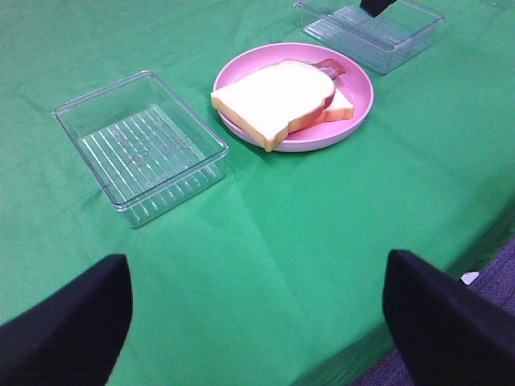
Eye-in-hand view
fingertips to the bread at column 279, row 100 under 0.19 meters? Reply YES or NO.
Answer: NO.
